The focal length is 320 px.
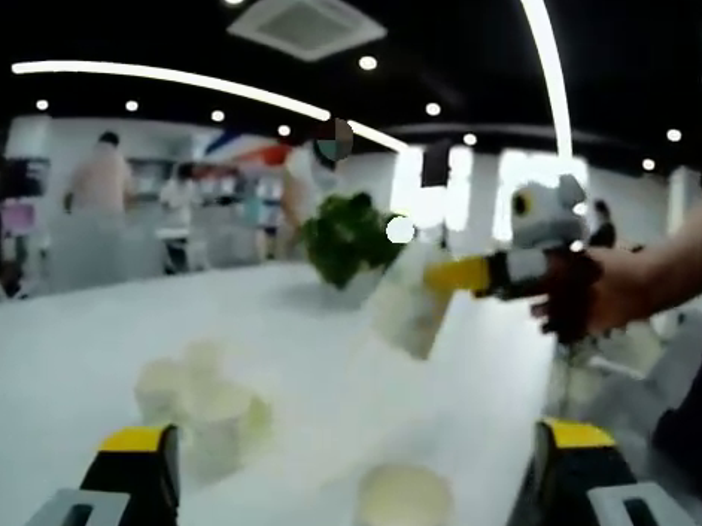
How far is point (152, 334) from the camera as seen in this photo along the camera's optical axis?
56.5cm

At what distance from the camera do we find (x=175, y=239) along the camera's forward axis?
261.3 cm

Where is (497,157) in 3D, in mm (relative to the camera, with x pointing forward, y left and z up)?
(4984, -2560, 1912)

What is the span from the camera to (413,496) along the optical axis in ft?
0.54

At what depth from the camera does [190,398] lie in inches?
10.47

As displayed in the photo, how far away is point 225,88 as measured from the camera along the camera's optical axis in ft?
10.97

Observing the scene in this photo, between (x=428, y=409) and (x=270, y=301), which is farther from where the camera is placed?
(x=270, y=301)

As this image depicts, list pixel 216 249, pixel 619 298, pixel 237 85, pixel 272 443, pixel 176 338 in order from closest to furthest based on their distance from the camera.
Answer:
pixel 619 298
pixel 272 443
pixel 176 338
pixel 216 249
pixel 237 85

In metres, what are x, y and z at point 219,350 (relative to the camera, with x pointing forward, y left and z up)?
(0.380, 0.172, -0.113)

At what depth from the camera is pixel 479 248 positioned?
5.24m

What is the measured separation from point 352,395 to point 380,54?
3.64 m

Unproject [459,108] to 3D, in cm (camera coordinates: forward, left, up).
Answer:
(419.5, -162.4, 236.5)

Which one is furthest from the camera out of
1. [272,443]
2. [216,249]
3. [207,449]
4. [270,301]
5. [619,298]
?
[216,249]

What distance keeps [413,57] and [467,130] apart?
87.26 inches

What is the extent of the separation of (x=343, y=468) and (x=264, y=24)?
2718 mm

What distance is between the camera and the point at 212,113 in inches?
191.74

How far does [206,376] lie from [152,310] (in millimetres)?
503

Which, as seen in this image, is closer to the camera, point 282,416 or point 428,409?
point 282,416

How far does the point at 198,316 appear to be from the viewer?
27.71 inches

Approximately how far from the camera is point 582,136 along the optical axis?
336.2 centimetres

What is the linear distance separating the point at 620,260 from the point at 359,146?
6825mm

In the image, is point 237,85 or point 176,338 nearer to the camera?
point 176,338

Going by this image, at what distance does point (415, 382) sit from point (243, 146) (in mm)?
5974
